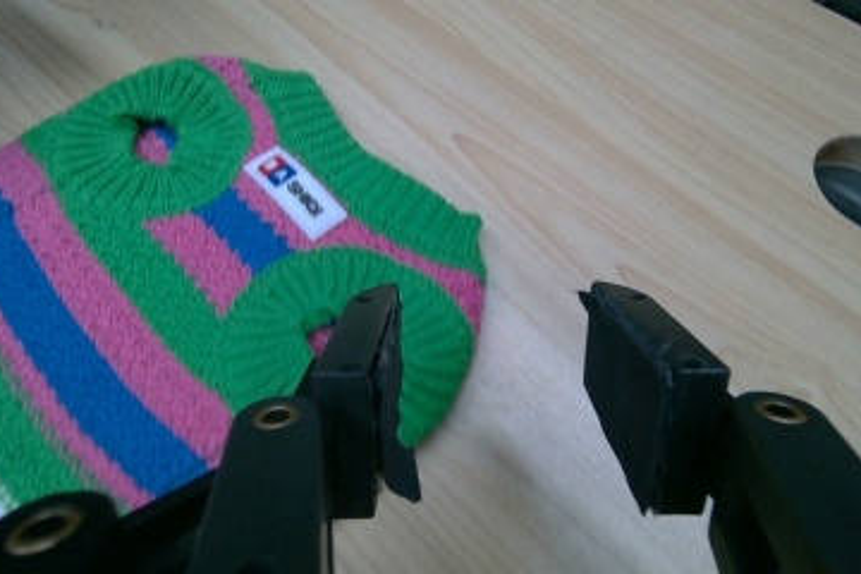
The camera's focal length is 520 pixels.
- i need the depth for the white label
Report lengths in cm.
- Maybe 16.9cm.
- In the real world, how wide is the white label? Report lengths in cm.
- It measures about 1.4cm.
